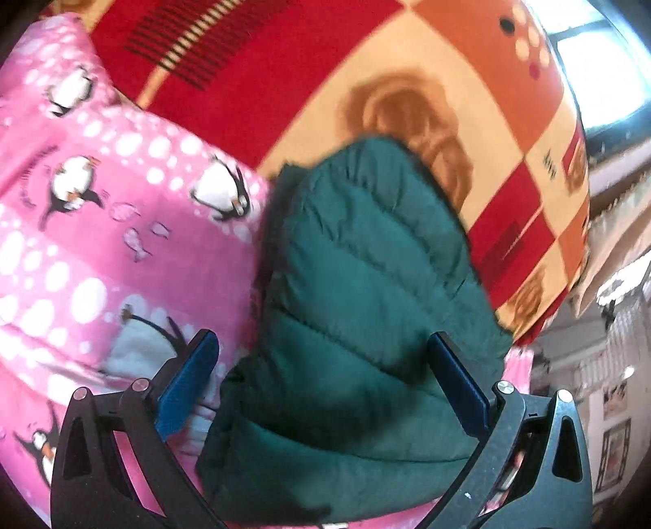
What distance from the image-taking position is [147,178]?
0.429 feet

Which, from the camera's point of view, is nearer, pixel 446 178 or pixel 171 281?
pixel 171 281

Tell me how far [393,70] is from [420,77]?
0.104ft

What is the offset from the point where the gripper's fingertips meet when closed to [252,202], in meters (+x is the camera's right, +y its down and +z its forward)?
(-0.057, -0.087, 0.065)

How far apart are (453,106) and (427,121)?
44 millimetres

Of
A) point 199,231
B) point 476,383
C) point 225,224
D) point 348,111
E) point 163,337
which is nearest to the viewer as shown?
point 476,383

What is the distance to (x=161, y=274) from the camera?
0.12 metres

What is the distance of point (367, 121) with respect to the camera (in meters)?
0.21

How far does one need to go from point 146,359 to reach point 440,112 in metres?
0.32

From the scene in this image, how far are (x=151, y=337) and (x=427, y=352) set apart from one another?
137 millimetres

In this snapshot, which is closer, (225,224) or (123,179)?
(123,179)

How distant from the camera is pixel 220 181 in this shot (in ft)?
0.58

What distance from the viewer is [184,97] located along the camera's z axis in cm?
15.5

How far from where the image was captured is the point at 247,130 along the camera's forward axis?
0.19 metres

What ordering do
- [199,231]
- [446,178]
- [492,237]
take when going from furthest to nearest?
[492,237] → [446,178] → [199,231]

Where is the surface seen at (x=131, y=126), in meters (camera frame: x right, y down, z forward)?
(-0.141, -0.103, 0.123)

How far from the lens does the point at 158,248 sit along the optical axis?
123 mm

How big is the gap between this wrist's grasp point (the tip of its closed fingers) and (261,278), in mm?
66

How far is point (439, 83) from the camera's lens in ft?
0.63

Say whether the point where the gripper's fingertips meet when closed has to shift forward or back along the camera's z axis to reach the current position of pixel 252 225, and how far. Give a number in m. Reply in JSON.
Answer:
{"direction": "forward", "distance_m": 0.061}

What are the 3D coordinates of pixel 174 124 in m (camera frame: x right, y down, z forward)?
(-0.122, -0.118, 0.157)

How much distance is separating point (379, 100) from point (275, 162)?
0.382 feet

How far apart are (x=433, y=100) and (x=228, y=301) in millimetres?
269

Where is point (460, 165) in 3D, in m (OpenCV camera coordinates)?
(0.165, -0.121, 0.249)

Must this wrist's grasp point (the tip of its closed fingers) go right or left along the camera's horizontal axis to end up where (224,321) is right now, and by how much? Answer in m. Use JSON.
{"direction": "left", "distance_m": 0.057}

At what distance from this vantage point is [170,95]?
0.491 ft

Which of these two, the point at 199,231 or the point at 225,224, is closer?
the point at 199,231
